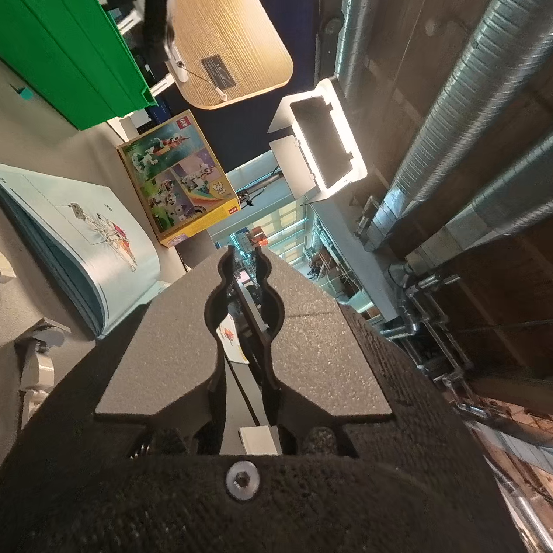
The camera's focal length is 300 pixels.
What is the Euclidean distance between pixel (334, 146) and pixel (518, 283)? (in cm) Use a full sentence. The actual distance between pixel (334, 146) and pixel (518, 283) is close to 401.2cm.
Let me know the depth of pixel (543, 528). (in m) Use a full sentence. Pixel (543, 528) is at a depth of 4.593m.
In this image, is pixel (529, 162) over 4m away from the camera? No
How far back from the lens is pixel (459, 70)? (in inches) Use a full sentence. The depth of pixel (459, 70) is 83.6in.
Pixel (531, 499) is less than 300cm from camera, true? No
